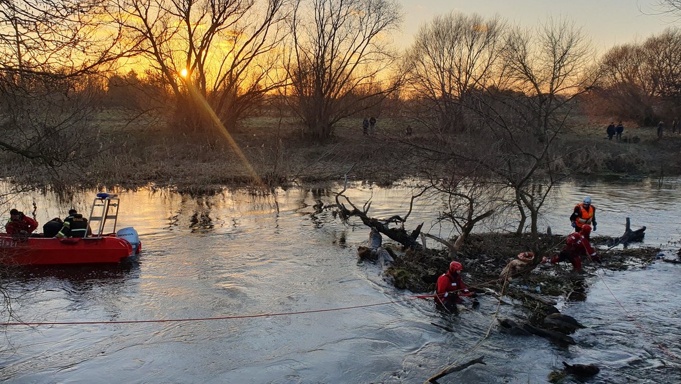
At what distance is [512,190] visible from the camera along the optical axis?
15776mm

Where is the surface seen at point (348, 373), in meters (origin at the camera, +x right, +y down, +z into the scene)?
(0.12, 2.76, 7.48)

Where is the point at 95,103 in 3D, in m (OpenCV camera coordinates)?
(-4.83, -1.74, 9.68)

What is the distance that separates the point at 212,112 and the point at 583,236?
28.6 metres

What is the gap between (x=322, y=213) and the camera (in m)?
20.1

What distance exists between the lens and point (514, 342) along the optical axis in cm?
857

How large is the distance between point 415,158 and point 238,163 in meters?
18.2

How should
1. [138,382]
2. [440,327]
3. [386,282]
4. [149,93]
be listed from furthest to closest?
[149,93] → [386,282] → [440,327] → [138,382]

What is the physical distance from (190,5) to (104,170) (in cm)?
1272

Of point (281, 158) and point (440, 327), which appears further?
point (281, 158)

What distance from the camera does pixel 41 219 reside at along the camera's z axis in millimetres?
16562

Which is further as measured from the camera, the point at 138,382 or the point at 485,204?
the point at 485,204

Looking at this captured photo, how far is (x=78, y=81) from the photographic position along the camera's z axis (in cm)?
631

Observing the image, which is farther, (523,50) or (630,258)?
(523,50)

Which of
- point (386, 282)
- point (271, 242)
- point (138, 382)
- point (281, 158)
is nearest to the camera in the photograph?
point (138, 382)

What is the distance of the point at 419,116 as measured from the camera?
12.9 meters

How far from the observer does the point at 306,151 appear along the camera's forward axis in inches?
1431

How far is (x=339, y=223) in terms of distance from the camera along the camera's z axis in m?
18.4

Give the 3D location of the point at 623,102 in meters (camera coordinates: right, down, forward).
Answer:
(25.87, -8.19, 45.92)

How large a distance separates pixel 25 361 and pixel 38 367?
0.39 metres

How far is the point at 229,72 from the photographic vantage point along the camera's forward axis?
34.5 meters

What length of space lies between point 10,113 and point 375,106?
3060cm

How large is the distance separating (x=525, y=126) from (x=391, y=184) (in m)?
14.5
